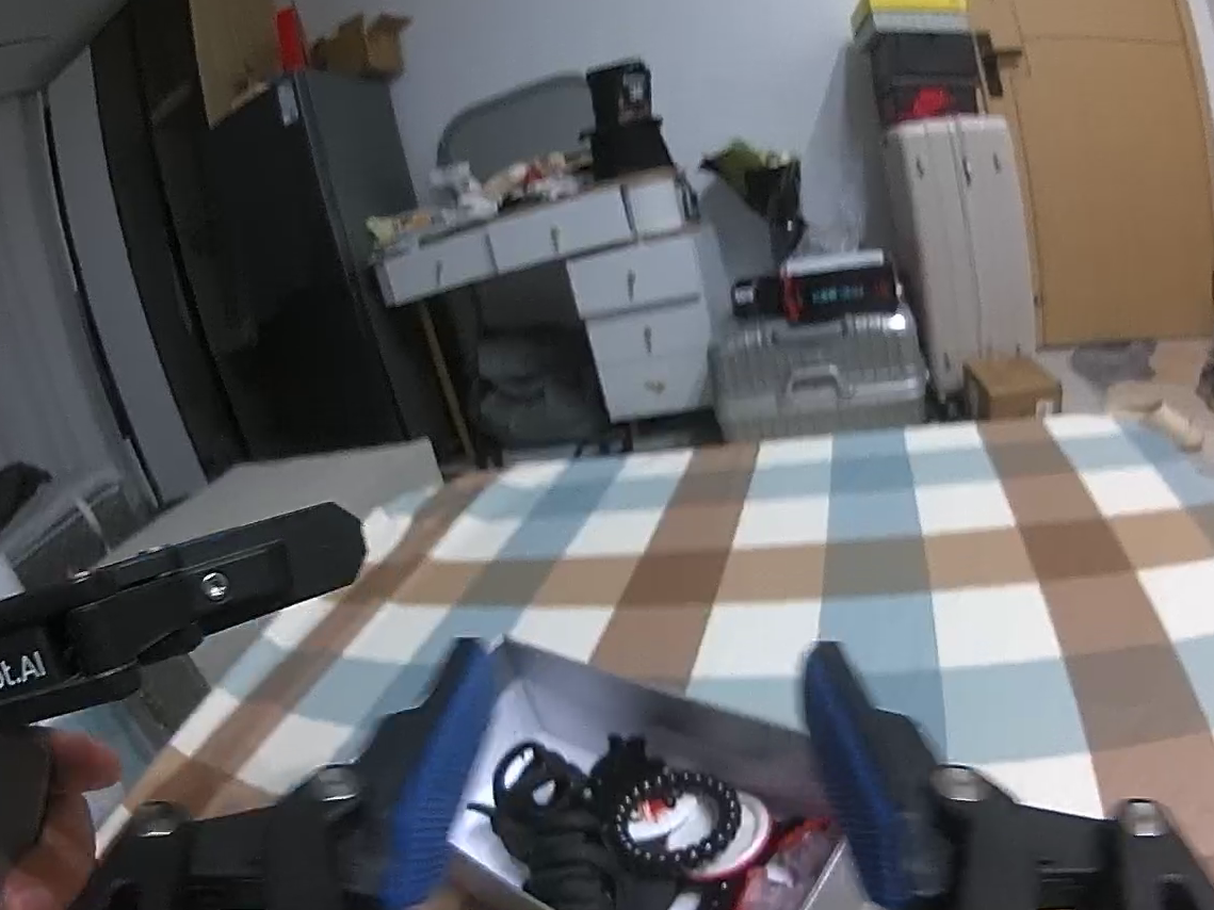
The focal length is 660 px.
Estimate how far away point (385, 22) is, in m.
1.744
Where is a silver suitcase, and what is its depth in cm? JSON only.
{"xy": [815, 383], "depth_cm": 138.5}
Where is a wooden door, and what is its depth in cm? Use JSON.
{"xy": [1082, 61], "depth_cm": 138.1}
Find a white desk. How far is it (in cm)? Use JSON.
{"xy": [588, 263], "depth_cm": 163.8}
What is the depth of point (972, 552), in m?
0.366
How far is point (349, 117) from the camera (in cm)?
175.5
